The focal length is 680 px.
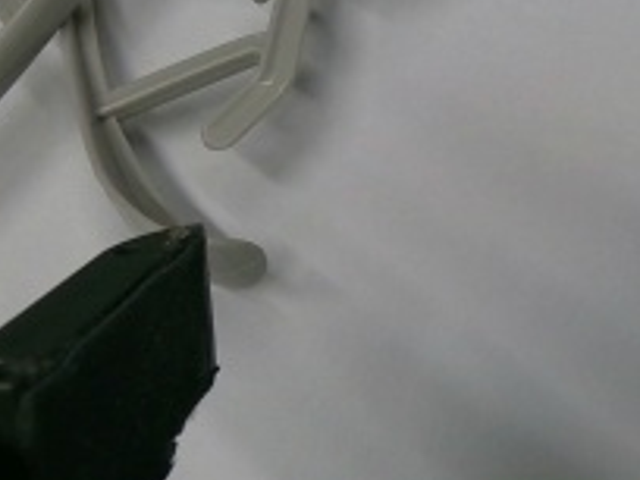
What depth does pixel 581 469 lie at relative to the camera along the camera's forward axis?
0.14 meters

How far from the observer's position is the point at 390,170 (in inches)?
7.18

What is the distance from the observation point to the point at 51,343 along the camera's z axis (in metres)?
0.07

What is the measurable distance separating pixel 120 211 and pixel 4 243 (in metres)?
0.03

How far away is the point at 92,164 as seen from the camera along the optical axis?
0.631ft

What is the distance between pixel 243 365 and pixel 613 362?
0.278ft

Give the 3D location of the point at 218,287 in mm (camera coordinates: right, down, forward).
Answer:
(-24, 11, 179)

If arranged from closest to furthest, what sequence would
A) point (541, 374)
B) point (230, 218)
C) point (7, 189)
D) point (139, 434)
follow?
point (139, 434) < point (541, 374) < point (230, 218) < point (7, 189)

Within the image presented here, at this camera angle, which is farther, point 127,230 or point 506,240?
point 127,230

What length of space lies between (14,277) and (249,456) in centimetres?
8.3

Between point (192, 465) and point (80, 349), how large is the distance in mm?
99

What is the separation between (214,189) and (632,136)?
11.3cm

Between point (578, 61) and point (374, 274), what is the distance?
8.6 centimetres

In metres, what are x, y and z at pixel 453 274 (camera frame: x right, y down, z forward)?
(0.033, 0.008, 0.164)

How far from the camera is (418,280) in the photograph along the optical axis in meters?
0.17

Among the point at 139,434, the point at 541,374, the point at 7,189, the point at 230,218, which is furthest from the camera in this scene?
the point at 7,189

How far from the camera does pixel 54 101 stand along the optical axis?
22.3 centimetres

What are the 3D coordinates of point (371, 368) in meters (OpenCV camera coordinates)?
(0.012, 0.029, 0.158)

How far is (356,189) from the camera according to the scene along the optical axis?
182 millimetres

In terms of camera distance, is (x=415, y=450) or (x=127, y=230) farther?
(x=127, y=230)

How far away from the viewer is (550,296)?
155mm

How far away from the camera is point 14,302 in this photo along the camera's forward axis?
0.628ft
